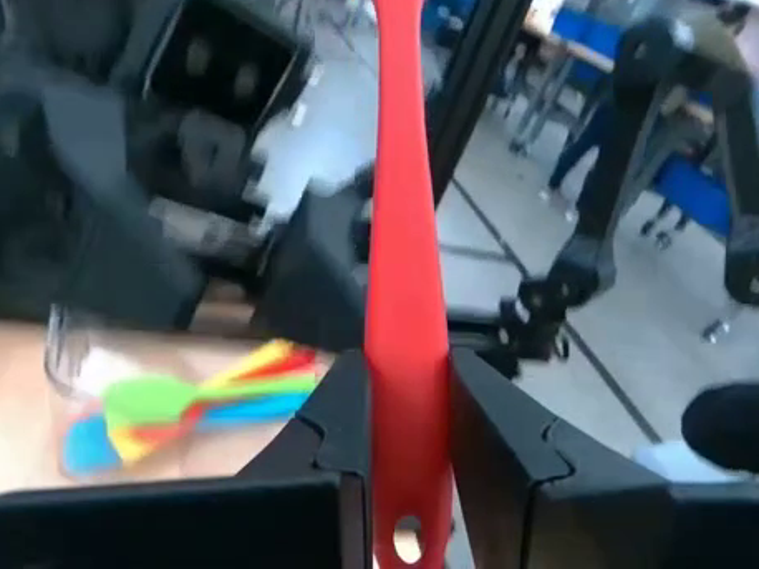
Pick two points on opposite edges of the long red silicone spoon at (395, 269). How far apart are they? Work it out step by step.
Physical span ≈ 1.3 cm
Edge pixels: (370, 270), (438, 268)
Span in pixels = √((438 - 370)² + (270 - 268)²) = 68 px
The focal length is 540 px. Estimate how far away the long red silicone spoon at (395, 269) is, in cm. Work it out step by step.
Distance = focal length · physical span / span in pixels = 540 · 1.3 / 68 = 10.3 cm
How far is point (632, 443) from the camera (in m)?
1.956
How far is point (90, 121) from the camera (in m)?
0.129
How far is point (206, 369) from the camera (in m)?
0.499
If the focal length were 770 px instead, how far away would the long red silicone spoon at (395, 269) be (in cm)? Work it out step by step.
Distance = focal length · physical span / span in pixels = 770 · 1.3 / 68 = 14.7 cm
